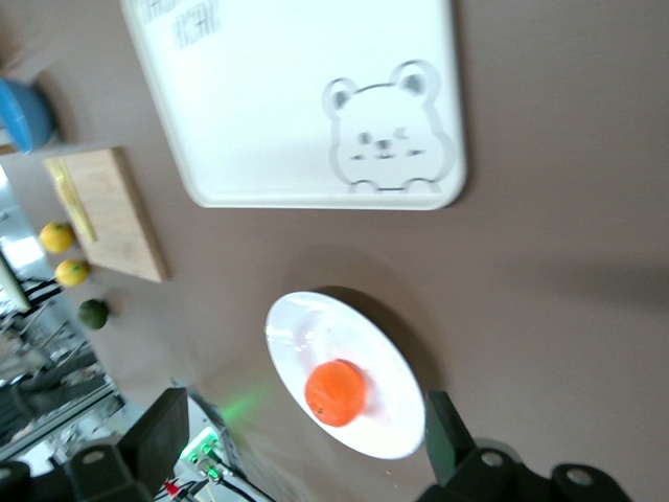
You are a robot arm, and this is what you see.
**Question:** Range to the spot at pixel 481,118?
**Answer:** 28.4 cm

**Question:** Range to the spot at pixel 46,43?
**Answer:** 65.8 cm

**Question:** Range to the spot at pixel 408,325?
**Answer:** 41.1 cm

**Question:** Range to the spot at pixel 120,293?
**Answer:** 95.9 cm

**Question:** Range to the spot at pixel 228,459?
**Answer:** 91.0 cm

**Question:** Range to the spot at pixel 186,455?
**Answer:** 85.4 cm

